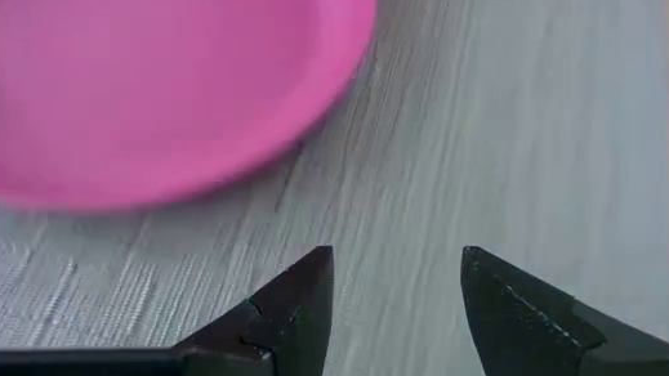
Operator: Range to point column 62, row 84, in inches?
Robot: 6.7 inches.
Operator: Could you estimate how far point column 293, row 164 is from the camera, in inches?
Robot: 6.6 inches.
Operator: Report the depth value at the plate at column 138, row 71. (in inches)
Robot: 6.9 inches.
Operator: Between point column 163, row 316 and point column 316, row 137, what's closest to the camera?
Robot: Point column 163, row 316.
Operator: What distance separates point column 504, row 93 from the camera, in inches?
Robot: 7.4 inches.
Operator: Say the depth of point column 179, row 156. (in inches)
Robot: 6.4 inches.
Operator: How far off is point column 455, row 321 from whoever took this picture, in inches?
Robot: 5.9 inches.
